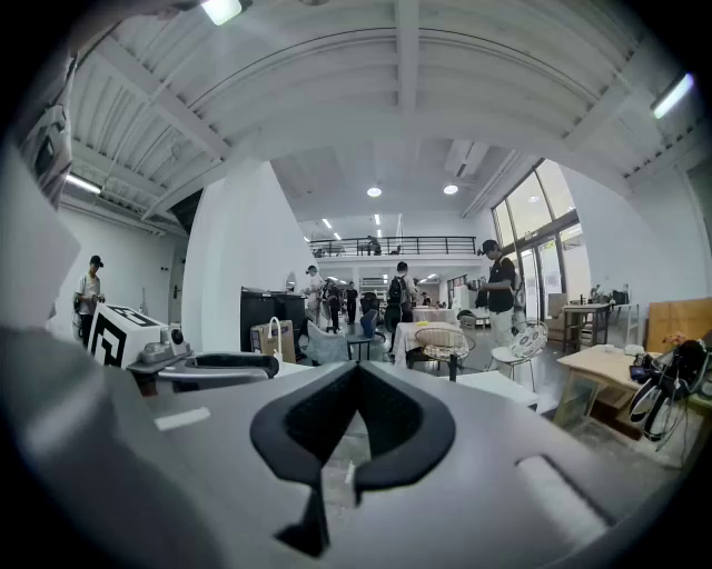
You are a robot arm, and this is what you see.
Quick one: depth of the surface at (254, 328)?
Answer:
1.4 m
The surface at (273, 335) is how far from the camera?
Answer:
1.6 m
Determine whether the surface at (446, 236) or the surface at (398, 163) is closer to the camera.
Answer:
the surface at (398, 163)
